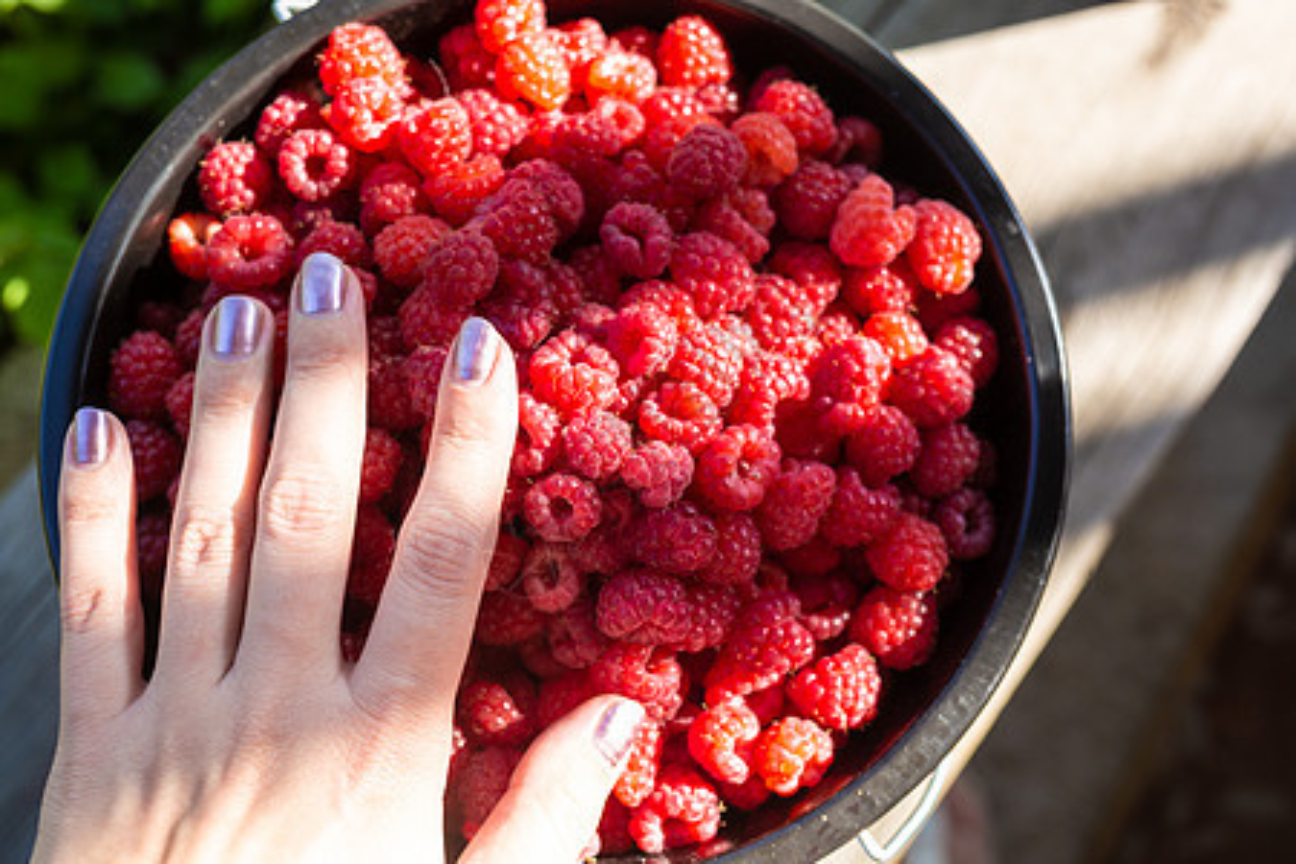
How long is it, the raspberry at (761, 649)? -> About 2.3 cm
